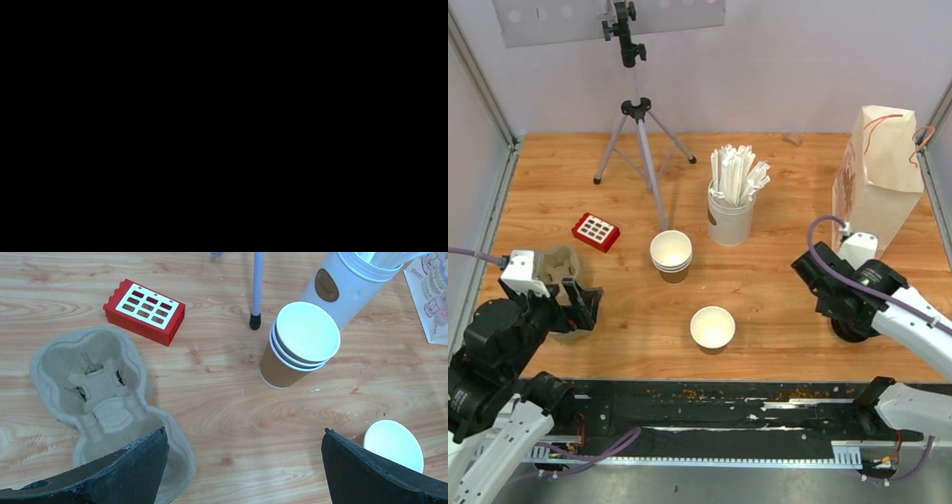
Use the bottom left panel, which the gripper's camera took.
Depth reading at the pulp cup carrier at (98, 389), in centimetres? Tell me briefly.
The camera sees the pulp cup carrier at (98, 389) at a depth of 32.5 centimeters.
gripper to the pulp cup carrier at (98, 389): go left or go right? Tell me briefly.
Horizontally, the pulp cup carrier at (98, 389) is offset from the gripper to the left.
